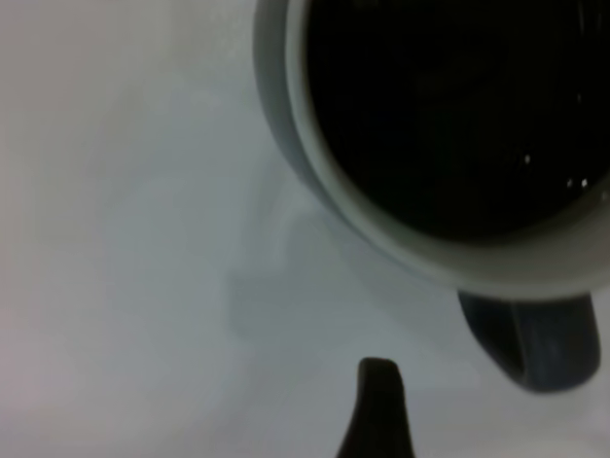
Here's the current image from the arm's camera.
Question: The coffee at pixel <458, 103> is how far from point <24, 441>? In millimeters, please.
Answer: ~195mm.

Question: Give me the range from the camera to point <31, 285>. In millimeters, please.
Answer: ~215mm.

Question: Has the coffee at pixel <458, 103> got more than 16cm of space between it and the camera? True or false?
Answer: True.

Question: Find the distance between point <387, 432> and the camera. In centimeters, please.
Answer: ~9.4cm.

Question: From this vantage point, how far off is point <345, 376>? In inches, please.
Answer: ~9.2in.

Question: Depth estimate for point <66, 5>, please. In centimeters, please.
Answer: ~19.4cm.

